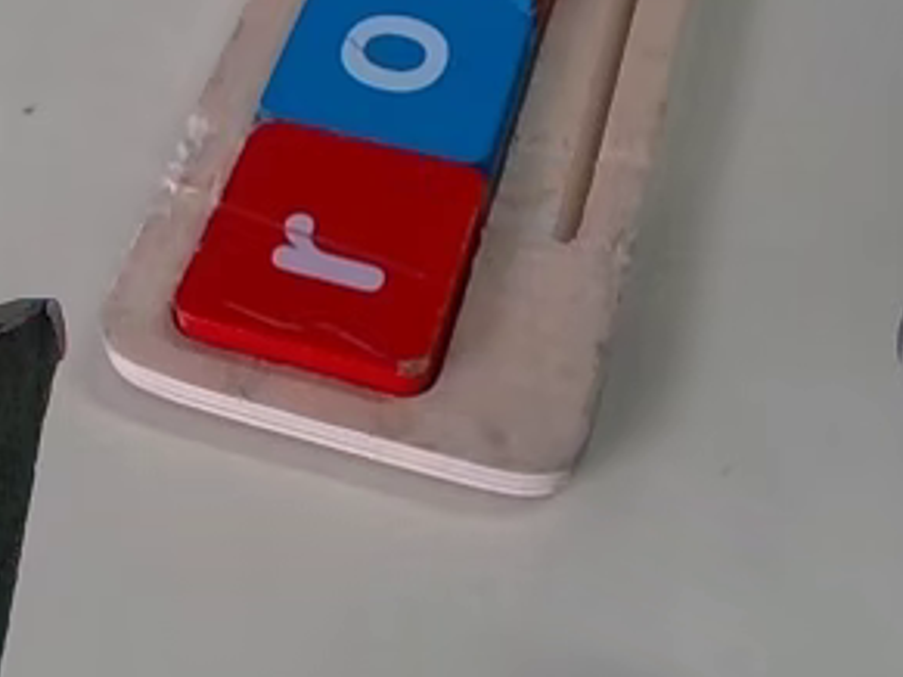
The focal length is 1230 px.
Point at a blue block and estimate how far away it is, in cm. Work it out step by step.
Pixel: (408, 60)
Edge pixels: (294, 30), (520, 85)
Size in the image = sqrt((520 - 294)^2 + (85 - 30)^2) = 233 px
Actual size: about 3.1 cm
Distance from the camera = focal length * actual size / size in the image = 1230 * 3.1 / 233 = 16.4 cm
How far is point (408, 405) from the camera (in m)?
0.139
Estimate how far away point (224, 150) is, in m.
0.157
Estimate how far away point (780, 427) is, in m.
0.143
